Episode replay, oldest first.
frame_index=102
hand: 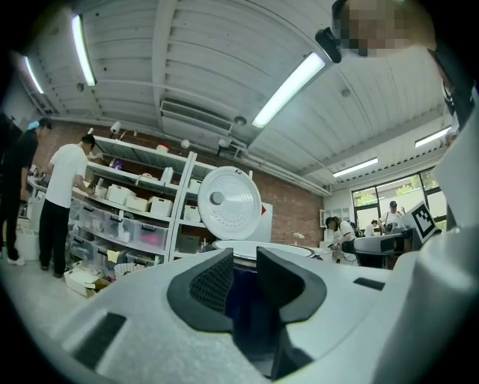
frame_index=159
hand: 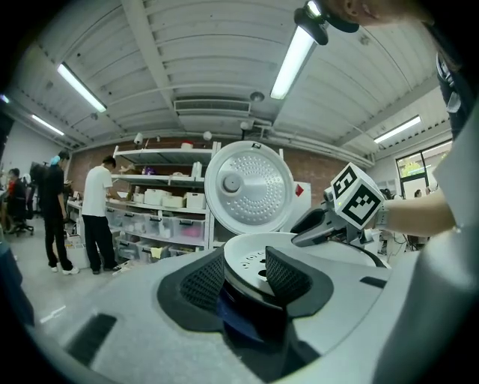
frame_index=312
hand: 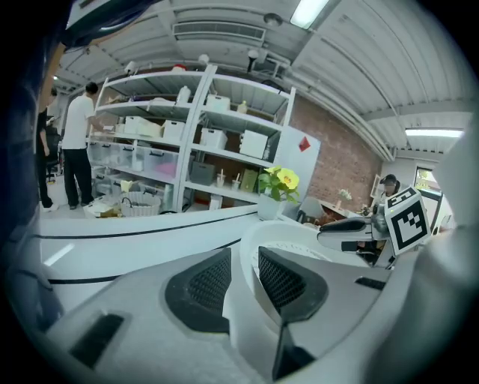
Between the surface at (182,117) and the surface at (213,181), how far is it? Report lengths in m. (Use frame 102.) 1.95 metres
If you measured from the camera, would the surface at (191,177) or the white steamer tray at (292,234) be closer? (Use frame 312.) the white steamer tray at (292,234)
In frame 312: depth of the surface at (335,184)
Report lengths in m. 2.03 metres
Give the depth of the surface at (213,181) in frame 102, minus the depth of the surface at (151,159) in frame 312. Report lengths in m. -0.64 metres
